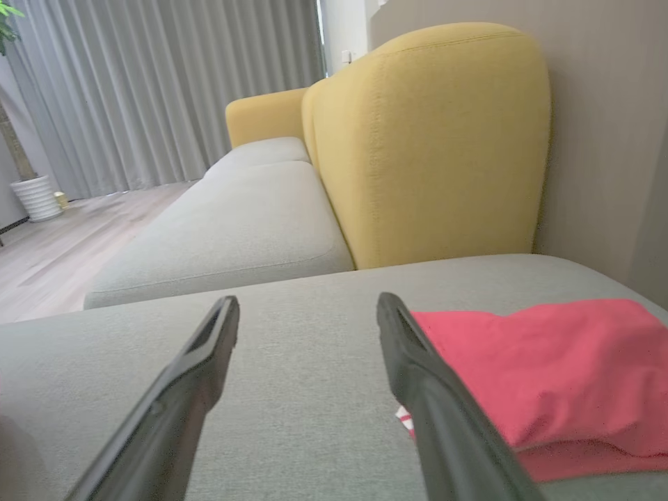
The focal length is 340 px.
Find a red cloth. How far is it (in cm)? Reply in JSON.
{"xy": [595, 395], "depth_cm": 20.1}
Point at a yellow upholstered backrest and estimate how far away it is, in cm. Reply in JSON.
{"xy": [428, 129], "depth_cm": 50.7}
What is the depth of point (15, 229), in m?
2.94
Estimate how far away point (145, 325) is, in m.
0.44
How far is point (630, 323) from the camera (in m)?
0.25
